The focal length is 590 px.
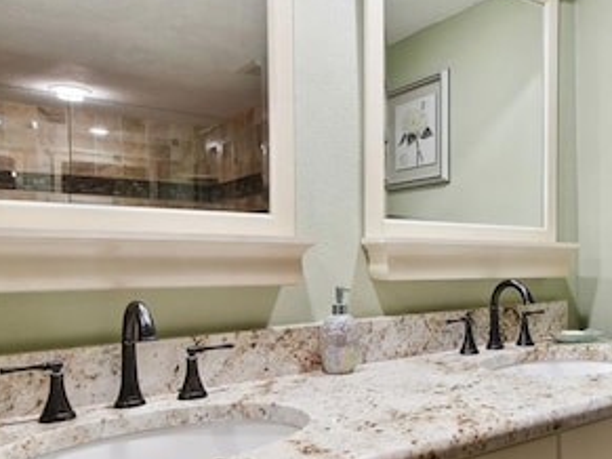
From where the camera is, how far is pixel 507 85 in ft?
5.58

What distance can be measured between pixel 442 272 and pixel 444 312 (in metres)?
0.11

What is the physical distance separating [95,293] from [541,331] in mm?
1189

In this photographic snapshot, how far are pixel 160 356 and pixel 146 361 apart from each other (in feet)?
0.08

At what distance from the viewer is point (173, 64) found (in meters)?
1.30

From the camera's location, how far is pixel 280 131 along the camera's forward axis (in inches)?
53.1

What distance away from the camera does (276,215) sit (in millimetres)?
1340

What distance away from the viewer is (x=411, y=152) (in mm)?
1522

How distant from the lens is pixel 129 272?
1212 millimetres

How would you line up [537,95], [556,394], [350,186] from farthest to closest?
[537,95]
[350,186]
[556,394]

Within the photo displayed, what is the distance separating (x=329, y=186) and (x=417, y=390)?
0.55m

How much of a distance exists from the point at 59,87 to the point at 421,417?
0.88 metres

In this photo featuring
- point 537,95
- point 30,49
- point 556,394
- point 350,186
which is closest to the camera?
point 556,394

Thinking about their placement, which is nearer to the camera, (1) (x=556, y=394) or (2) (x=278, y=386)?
(1) (x=556, y=394)

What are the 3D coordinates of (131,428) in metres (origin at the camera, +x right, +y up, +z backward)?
(-0.28, -0.33, -1.06)

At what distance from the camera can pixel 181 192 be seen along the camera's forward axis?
4.23 ft

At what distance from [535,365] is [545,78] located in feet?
2.97

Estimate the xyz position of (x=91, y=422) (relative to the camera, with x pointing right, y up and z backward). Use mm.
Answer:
(-328, -312, -1042)

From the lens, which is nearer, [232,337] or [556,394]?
[556,394]

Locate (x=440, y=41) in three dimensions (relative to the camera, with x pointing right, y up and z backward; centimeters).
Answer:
(38, 52, -159)

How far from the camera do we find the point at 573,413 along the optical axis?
0.87m

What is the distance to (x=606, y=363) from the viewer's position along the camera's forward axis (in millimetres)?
1352

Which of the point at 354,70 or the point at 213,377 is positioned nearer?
the point at 213,377
